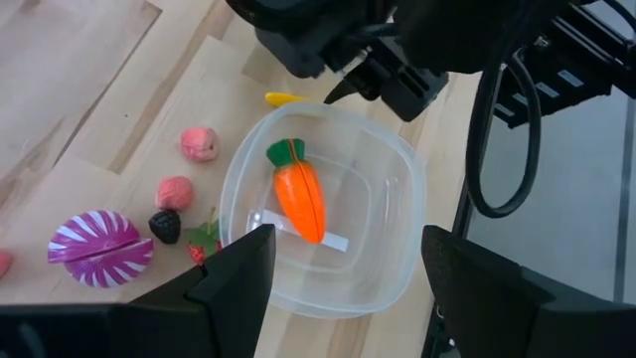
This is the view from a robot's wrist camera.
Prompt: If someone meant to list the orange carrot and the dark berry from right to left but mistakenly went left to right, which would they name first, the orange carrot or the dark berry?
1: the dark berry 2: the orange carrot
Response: 1

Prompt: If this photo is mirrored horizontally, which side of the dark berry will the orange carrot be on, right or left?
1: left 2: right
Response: 1

